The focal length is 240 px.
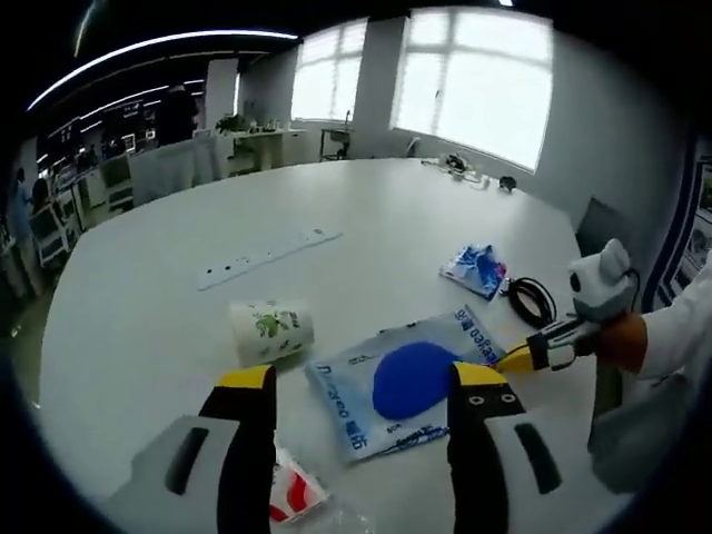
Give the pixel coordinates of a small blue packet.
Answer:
[476, 269]

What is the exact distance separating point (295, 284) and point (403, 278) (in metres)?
0.171

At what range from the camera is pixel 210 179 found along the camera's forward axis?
862 mm

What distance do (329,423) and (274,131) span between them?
133.28 inches

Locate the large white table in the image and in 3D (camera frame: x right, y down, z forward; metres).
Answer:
[367,211], at (0.013, -0.131, 0.583)

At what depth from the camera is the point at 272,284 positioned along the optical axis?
0.330 m

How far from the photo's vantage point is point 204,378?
0.625 ft

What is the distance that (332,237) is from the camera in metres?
0.459

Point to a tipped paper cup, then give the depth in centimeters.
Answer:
[270,329], 20.4 centimeters

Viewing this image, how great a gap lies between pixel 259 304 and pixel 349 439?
0.522 ft

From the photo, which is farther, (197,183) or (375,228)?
(197,183)

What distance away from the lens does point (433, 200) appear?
0.736 metres

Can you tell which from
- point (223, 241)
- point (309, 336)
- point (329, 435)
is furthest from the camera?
point (223, 241)

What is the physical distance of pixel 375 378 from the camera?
0.216m

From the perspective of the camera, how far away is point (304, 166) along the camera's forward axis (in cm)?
94.0

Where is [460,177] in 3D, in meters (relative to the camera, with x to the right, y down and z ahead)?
(0.558, -0.494, 1.196)

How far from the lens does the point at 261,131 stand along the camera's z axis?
104.94 inches

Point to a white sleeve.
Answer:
(673, 344)

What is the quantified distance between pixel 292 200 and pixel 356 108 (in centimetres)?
287.4

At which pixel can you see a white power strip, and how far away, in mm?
(268, 256), 384 mm

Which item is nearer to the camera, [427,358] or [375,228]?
[427,358]

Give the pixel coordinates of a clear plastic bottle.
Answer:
(293,495)

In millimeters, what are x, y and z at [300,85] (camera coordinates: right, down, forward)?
(-1132, -3283, 3274)
